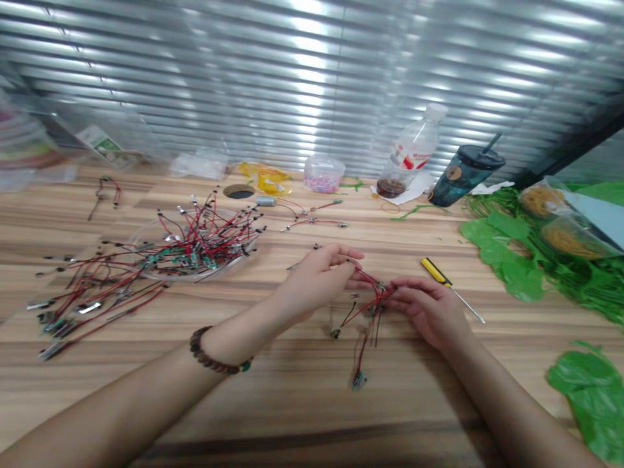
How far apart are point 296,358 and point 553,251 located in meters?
0.518

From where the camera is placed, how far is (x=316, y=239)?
1.201ft

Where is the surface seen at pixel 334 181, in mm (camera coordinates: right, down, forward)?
(51, -151, 444)

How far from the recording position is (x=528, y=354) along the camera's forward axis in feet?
0.745

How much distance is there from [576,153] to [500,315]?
510 mm

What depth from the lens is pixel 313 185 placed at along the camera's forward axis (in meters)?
0.445

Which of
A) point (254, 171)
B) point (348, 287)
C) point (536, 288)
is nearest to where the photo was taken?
point (348, 287)

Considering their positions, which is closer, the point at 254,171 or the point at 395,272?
the point at 395,272

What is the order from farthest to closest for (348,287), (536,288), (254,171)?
(254,171) > (536,288) > (348,287)

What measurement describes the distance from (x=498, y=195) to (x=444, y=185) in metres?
0.215

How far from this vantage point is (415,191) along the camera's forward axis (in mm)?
456

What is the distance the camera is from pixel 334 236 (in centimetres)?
37.3

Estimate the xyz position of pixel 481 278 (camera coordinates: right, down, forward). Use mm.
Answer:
(288, 102, 307)

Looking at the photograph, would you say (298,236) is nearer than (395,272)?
No

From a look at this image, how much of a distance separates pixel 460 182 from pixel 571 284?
0.319 meters

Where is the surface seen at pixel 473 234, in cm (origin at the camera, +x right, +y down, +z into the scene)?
(32.8, 0.1, 36.9)

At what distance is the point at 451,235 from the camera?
37.2 centimetres

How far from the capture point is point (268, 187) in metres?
0.442

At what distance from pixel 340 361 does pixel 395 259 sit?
202mm

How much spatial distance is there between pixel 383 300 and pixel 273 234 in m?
0.227

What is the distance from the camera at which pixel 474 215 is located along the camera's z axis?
42.9cm

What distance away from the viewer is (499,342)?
0.238 metres
